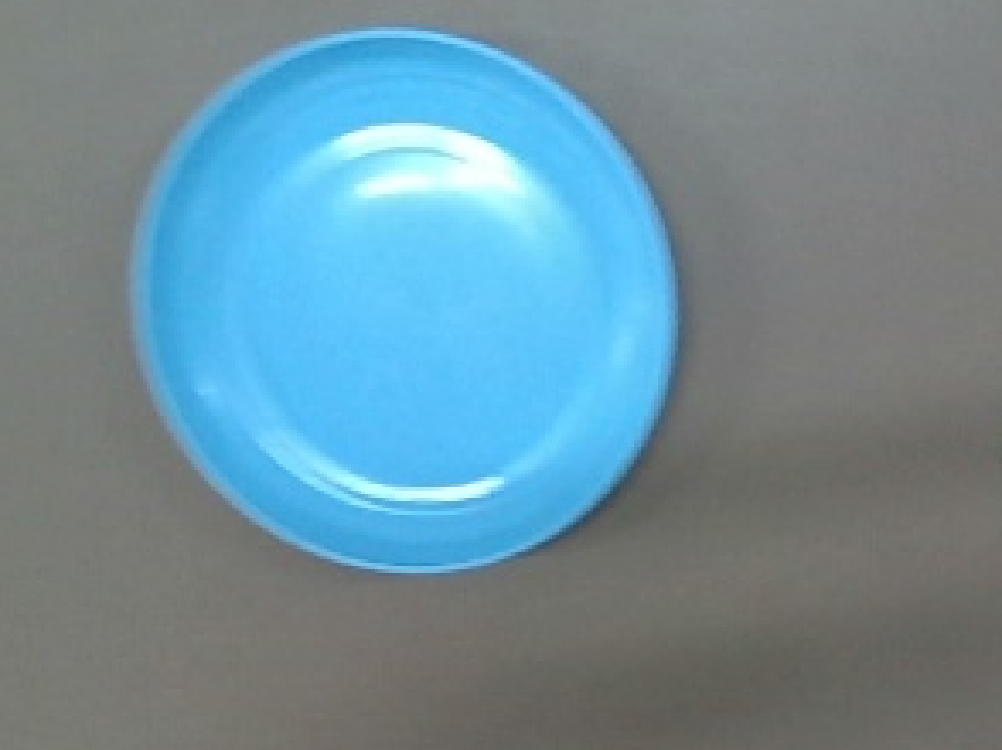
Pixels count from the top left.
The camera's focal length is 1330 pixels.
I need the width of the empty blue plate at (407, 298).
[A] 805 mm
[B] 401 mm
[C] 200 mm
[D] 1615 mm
C
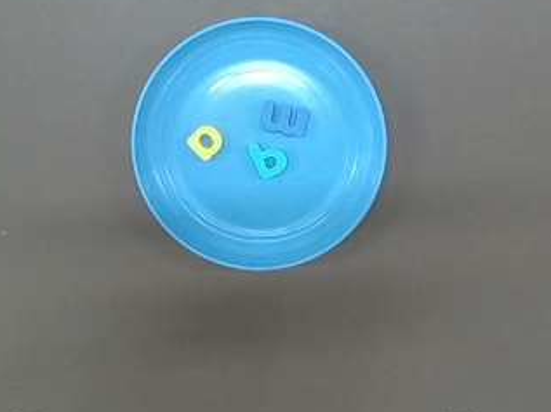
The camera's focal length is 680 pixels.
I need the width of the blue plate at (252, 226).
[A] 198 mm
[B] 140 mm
A
